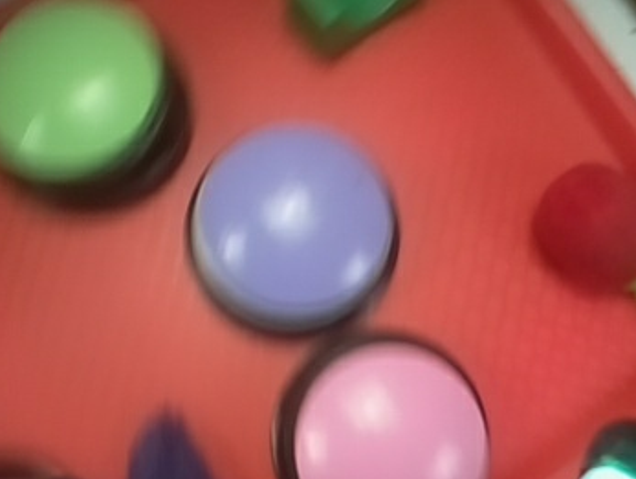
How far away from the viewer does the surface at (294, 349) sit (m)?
0.264 m

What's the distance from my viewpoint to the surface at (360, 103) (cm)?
28.5 cm

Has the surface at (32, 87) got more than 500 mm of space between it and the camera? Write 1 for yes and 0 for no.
0

